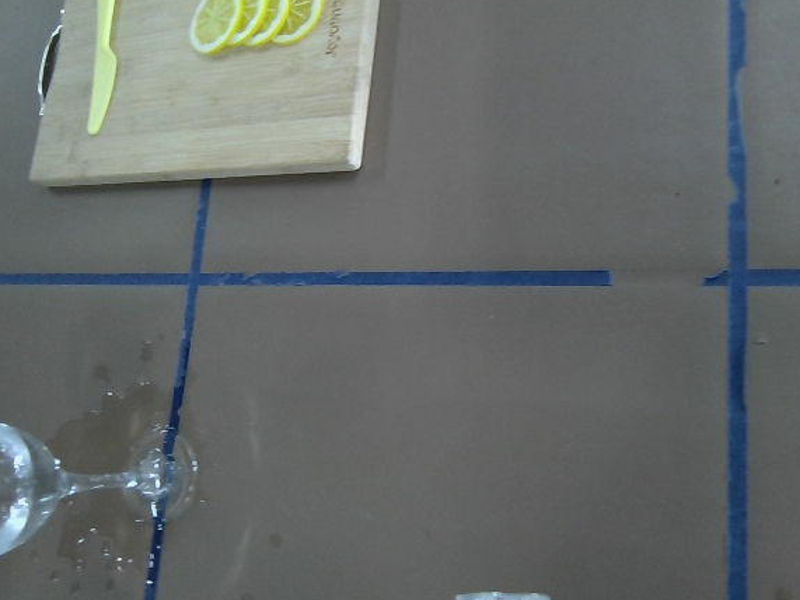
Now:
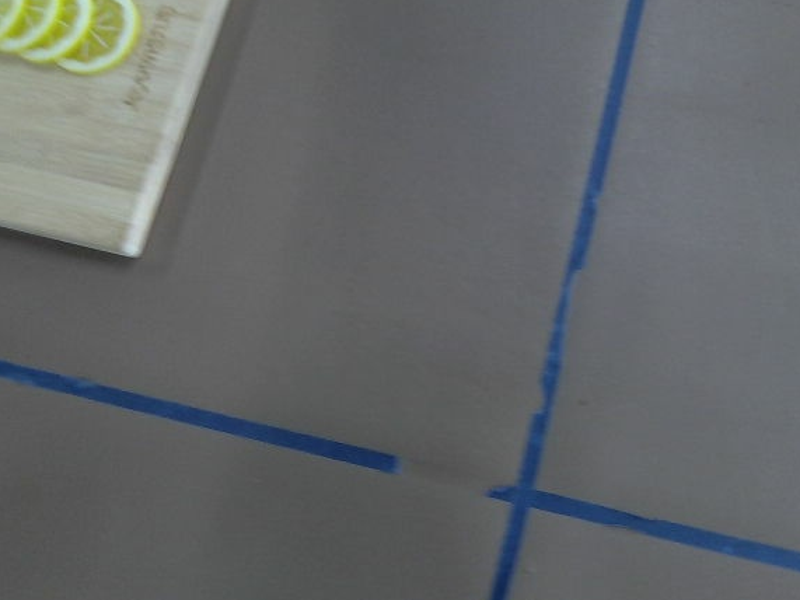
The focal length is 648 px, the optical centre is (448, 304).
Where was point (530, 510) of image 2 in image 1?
[748, 289]
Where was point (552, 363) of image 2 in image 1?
[736, 156]
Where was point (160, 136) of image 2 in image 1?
[357, 69]
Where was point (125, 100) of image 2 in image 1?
[325, 51]
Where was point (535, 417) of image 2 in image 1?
[732, 206]
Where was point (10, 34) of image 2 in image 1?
[236, 30]
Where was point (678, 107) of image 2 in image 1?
out of view
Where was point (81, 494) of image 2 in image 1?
[356, 359]
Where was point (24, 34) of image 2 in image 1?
[246, 27]
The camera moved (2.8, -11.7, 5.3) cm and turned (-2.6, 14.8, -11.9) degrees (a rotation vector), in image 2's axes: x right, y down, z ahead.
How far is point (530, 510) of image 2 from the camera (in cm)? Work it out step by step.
Same point in image 1: (748, 289)
Lens distortion: small
With the camera's turn undone = (748, 289) rotated by (2.6, -14.8, 11.9) degrees = (564, 303)
Parallax in y = 303 - 510 = -207 px
Pixels from centre = 303 - 304 = -1 px
Depth = (focal length * move down - pixels from centre * move ahead) / parallax = (648 * (-11.7) - (-1) * 5.3) / (-207) = (-7581.6 - (-5.3)) / (-207) = -7576.3 / (-207) = 36.6 cm
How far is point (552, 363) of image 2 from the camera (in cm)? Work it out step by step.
Same point in image 1: (736, 156)
Lens distortion: small
With the camera's turn undone = (736, 156) rotated by (2.6, -14.8, 11.9) degrees = (580, 180)
Parallax in y = 180 - 363 = -183 px
Pixels from centre = 180 - 304 = -124 px
Depth = (focal length * move down - pixels from centre * move ahead) / parallax = (648 * (-11.7) - (-124) * 5.3) / (-183) = (-7581.6 - (-657.2)) / (-183) = -6924.4 / (-183) = 37.8 cm
